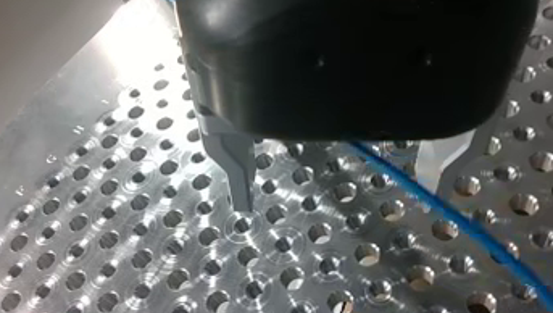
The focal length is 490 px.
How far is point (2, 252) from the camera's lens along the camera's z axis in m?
0.22

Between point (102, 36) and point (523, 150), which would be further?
point (102, 36)

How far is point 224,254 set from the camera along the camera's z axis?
0.619 feet

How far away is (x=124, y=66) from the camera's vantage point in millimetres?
278

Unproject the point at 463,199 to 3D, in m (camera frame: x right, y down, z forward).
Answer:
(0.068, 0.015, 0.174)

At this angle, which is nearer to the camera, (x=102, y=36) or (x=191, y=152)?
(x=191, y=152)

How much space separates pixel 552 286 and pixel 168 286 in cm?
13.4

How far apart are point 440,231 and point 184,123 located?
0.425ft

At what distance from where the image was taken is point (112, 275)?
198mm

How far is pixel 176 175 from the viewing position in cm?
22.0

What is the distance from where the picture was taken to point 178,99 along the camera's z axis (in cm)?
25.1

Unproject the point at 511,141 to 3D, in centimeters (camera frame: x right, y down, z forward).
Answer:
(9.0, -0.6, 18.4)

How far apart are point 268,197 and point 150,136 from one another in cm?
7.5

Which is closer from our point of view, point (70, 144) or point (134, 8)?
point (70, 144)

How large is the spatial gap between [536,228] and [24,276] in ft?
0.66

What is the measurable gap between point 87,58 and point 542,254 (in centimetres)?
25.4

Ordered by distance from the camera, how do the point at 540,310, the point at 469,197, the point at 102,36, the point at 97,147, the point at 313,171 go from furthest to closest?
the point at 102,36
the point at 97,147
the point at 313,171
the point at 469,197
the point at 540,310

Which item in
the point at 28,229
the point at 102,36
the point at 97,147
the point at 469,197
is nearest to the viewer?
the point at 469,197

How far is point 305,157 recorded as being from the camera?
206mm

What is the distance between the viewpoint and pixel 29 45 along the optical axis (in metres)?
0.32

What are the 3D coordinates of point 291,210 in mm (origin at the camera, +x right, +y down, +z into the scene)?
(6, 21, 193)

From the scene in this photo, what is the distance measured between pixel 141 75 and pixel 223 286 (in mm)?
138

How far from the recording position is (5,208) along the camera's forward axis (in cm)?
23.7
